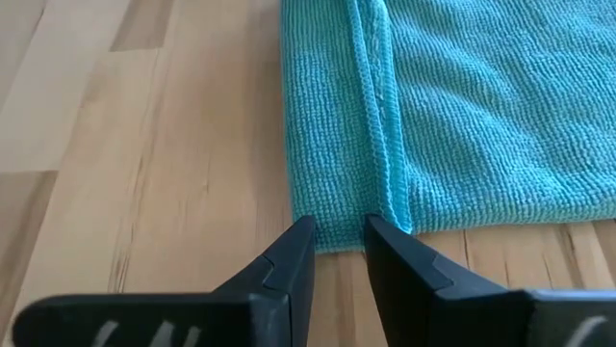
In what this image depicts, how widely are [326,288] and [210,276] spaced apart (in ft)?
0.145

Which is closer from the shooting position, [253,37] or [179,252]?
[179,252]

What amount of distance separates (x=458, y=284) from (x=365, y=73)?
0.305 ft

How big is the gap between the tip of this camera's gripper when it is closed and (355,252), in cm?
1.3

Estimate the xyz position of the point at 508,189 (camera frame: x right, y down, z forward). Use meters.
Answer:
(0.069, 0.005, 0.108)

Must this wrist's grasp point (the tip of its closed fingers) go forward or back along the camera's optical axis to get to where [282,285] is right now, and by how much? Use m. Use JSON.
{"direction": "back", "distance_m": 0.050}

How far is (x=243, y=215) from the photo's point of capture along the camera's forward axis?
0.124 meters

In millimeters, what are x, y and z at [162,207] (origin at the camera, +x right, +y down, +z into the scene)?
(-62, 14, 129)

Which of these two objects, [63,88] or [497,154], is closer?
[497,154]

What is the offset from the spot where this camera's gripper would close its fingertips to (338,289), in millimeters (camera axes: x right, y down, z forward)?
(-1, 22, 2)

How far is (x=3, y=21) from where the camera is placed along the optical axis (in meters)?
0.182

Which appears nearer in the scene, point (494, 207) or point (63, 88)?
point (494, 207)

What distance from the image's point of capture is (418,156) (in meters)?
0.118

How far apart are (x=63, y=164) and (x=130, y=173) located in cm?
3.5

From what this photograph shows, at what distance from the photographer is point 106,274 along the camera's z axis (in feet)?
0.397

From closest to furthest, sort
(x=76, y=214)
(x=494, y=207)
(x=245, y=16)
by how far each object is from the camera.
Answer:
(x=494, y=207) < (x=76, y=214) < (x=245, y=16)

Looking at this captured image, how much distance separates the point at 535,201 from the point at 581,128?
0.038 meters

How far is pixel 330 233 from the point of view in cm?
10.8

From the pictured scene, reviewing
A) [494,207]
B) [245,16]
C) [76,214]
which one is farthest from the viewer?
[245,16]

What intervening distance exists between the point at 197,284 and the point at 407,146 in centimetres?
9.5

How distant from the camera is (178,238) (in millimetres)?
123

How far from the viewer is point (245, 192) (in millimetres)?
128

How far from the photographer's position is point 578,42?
13.1 cm

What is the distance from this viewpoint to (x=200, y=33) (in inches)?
6.42

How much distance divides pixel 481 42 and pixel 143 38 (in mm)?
169

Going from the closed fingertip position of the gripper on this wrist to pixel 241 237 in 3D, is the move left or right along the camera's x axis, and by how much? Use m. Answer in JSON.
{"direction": "left", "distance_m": 0.038}

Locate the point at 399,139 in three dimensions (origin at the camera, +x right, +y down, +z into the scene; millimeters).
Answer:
(34, -13, 118)
